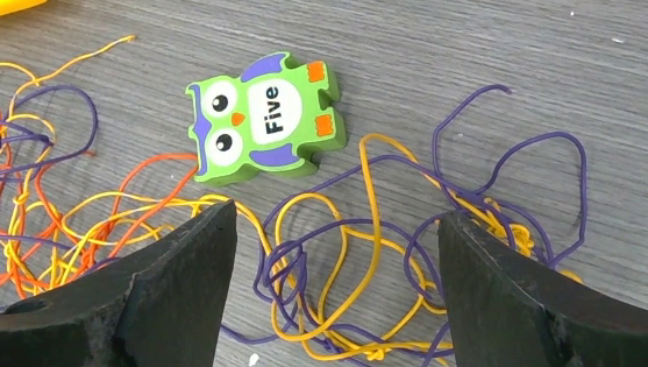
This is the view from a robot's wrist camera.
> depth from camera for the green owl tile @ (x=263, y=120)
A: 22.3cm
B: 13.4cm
A
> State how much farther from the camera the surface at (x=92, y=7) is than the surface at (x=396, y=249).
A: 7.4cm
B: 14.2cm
A
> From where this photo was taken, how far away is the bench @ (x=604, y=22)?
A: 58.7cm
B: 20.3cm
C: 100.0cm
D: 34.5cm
B
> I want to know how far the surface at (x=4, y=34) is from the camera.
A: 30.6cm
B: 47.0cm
A
